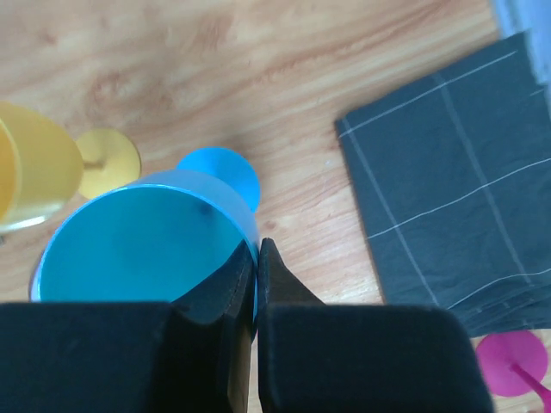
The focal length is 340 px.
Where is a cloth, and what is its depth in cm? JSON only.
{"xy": [448, 155], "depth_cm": 29.5}
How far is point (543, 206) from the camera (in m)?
0.296
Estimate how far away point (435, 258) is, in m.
0.310
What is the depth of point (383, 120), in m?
0.297
